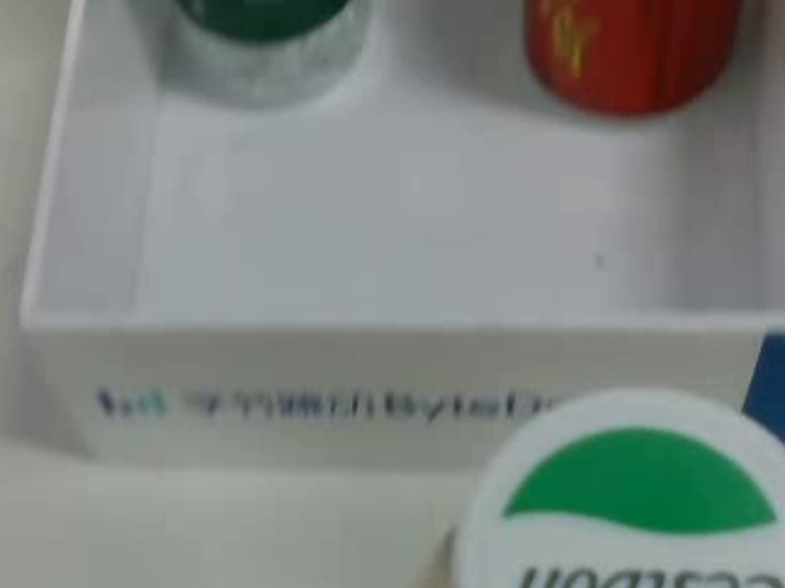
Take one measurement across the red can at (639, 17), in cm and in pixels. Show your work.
Physical size: about 6.1 cm
Endpoints: (526, 17), (737, 17)
Apparent size = 737 - 526 = 211 px
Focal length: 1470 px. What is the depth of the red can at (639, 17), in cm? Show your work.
Depth = focal length * physical size / apparent size = 1470 * 6.1 / 211 = 42.5 cm
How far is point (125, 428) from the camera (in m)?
0.41
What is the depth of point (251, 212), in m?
0.46
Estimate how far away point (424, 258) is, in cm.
44.9
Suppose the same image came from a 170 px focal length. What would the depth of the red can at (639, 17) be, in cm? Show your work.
Depth = focal length * physical size / apparent size = 170 * 6.1 / 211 = 4.9 cm
